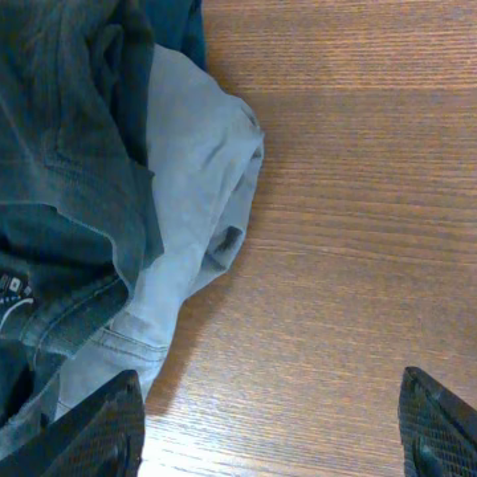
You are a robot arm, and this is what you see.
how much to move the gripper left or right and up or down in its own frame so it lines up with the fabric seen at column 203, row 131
3.7 cm to the left; 2.3 cm up
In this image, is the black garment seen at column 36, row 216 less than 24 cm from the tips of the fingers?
yes
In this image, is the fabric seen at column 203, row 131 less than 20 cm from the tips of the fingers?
yes
